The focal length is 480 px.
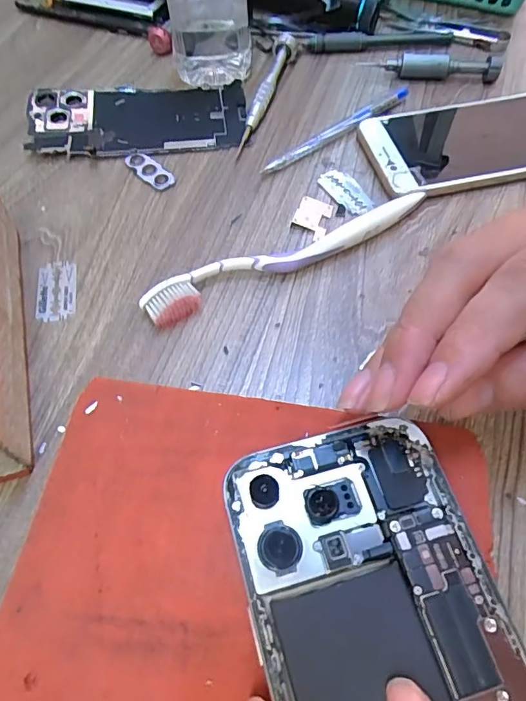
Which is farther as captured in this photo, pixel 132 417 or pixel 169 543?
pixel 132 417

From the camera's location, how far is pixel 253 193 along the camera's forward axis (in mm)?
315

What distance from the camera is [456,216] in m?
0.301

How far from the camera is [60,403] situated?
0.788ft

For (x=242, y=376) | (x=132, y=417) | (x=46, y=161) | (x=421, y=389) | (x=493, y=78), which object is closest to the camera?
(x=421, y=389)

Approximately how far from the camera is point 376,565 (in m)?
0.160

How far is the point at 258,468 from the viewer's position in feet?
0.570

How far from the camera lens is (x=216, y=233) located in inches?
11.72

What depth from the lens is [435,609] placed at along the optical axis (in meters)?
0.153

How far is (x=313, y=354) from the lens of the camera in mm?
255

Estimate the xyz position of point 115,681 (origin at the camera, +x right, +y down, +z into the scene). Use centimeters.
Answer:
(-4.5, 10.2, 14.9)

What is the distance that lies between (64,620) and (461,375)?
14.9 cm

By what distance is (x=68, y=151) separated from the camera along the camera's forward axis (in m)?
0.329

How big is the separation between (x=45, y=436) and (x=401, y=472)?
16.4 centimetres

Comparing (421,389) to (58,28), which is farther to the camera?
(58,28)

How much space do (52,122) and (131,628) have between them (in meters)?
0.333

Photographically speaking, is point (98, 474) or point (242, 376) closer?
point (98, 474)

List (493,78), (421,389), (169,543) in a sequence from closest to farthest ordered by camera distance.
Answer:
(421,389) → (169,543) → (493,78)

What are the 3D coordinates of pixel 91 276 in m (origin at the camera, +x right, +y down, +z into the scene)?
(-0.100, -0.043, 0.281)

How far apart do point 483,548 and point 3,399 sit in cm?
20.1

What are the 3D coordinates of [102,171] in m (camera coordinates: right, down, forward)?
(-0.108, -0.122, 0.328)

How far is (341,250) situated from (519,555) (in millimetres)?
177

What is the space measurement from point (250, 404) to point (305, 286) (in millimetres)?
105
